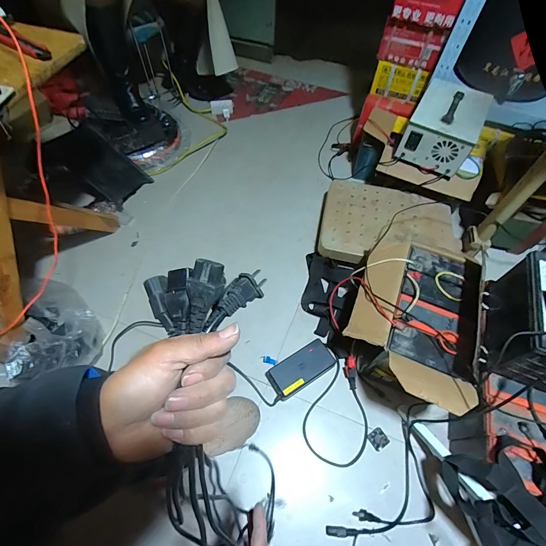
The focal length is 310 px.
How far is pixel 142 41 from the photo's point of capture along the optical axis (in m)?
1.159

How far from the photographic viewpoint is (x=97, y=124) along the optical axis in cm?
119.2

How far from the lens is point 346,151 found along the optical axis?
128.4 centimetres

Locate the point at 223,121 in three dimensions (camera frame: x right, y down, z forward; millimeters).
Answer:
(-218, -664, 1374)

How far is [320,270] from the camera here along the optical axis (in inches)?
38.37

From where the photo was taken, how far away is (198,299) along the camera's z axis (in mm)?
261

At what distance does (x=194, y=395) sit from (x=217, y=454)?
1.834ft

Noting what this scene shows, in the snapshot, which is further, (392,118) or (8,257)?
(392,118)

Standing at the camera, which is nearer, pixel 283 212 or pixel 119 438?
pixel 119 438

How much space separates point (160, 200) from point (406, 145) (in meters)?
0.844

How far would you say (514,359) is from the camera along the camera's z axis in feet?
1.996

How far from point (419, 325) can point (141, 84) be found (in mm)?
1496

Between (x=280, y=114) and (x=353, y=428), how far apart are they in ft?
4.216

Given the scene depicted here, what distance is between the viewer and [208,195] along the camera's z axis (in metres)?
1.154

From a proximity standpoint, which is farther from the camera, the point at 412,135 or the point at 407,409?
the point at 412,135

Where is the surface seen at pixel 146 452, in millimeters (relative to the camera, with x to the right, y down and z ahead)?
(-103, 146, 255)

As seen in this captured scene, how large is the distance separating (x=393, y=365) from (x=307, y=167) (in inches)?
34.69

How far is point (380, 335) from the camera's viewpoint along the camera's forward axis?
0.688 m

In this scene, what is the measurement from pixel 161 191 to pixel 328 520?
1.101 meters

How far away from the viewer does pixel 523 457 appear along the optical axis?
598mm

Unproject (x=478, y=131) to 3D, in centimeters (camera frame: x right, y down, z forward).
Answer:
(56.7, -39.0, 86.6)

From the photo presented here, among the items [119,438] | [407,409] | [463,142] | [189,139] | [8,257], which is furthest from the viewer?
[189,139]

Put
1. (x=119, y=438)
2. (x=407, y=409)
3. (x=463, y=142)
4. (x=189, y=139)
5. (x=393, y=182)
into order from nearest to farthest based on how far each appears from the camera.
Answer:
(x=119, y=438) → (x=407, y=409) → (x=463, y=142) → (x=393, y=182) → (x=189, y=139)
